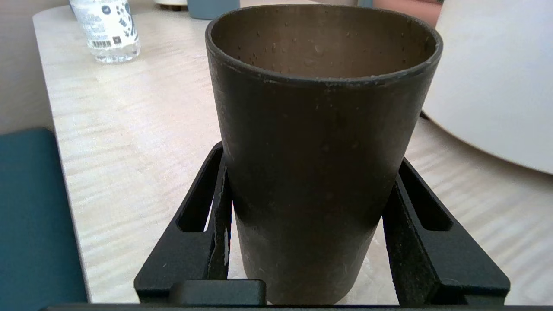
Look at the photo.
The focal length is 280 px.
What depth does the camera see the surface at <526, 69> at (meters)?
0.193
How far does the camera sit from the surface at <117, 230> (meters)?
0.188
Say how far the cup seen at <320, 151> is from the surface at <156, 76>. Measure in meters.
0.399
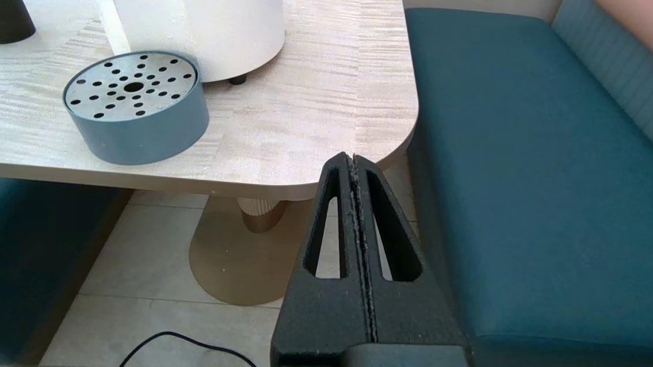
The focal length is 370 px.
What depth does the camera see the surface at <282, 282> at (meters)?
1.034
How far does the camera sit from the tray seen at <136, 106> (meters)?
0.321
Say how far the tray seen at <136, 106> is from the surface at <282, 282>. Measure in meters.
0.794
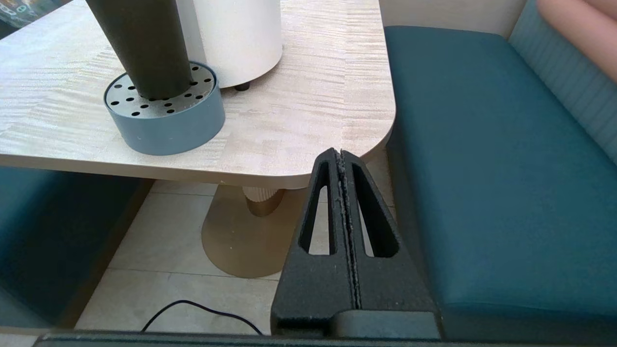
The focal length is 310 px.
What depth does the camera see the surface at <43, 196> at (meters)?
0.724
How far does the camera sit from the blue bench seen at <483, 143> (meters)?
0.812
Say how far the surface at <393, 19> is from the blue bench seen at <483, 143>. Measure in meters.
0.817
